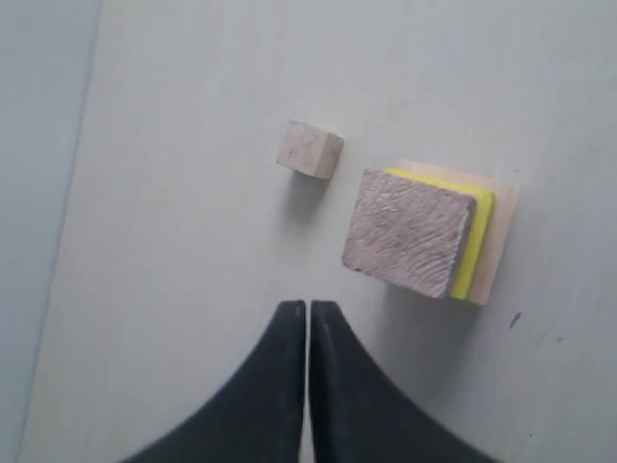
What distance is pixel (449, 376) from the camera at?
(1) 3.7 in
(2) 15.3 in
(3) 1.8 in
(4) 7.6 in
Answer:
(2) 15.3 in
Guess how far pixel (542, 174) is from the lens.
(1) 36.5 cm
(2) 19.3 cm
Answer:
(1) 36.5 cm
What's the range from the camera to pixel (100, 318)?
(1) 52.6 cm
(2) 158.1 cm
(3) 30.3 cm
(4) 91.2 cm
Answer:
(1) 52.6 cm
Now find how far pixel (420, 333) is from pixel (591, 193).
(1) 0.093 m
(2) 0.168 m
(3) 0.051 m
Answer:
(2) 0.168 m
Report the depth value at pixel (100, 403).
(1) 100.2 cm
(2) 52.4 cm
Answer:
(2) 52.4 cm
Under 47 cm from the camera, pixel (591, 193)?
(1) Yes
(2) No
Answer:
(1) Yes
